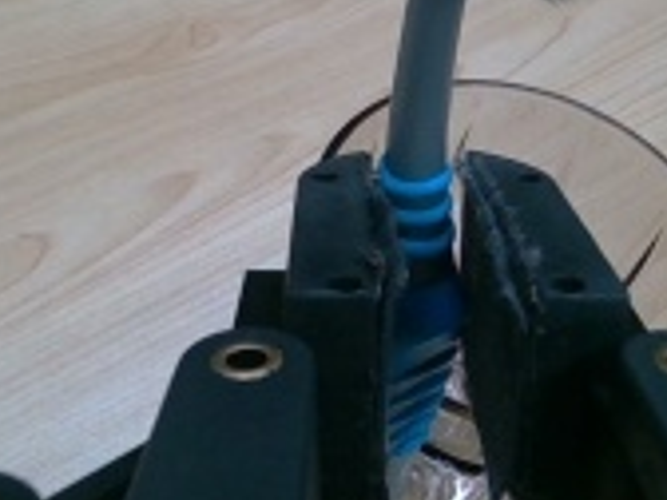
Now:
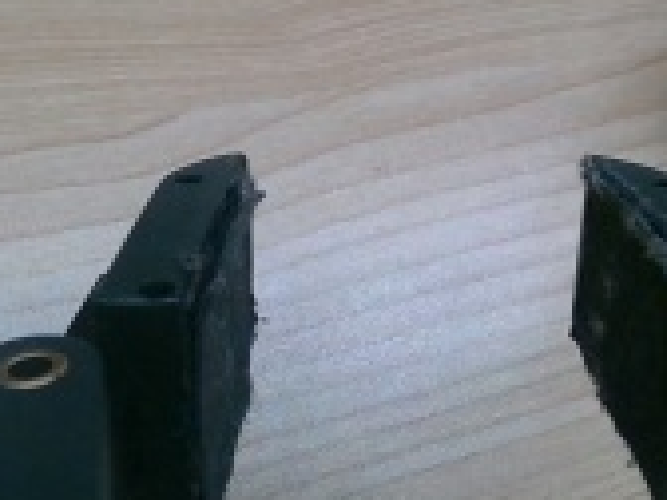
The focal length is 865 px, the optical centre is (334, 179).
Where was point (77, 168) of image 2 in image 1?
out of view
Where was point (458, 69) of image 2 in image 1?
out of view
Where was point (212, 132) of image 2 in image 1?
out of view
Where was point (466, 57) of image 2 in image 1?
out of view
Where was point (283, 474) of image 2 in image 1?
out of view
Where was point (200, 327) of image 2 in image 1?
on the gripper
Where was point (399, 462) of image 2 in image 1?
out of view
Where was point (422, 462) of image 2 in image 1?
out of view
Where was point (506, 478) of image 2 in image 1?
out of view
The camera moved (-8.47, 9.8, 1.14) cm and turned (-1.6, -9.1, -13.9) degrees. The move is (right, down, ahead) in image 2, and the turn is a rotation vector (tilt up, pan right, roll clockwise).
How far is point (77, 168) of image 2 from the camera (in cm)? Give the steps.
Match in image 1: out of view, so can't triangulate
Depth ≈ 16.0 cm
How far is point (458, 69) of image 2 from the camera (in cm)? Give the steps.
Match in image 1: out of view, so can't triangulate
Depth ≈ 19.3 cm
